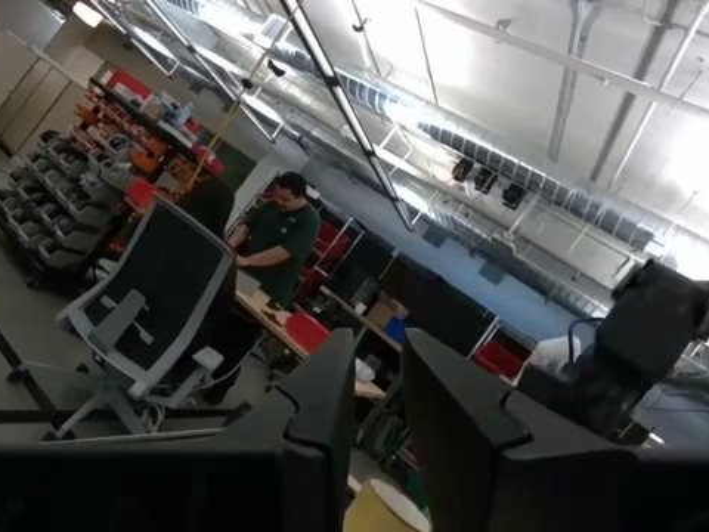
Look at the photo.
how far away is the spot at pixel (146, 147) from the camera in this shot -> Around 292 cm
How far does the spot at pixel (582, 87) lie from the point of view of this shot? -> Around 275 cm
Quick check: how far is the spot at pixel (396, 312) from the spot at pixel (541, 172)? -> Around 170 cm
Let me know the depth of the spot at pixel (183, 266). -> Around 157 cm
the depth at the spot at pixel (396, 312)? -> Around 435 cm
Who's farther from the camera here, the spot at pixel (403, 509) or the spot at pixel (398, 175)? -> The spot at pixel (398, 175)
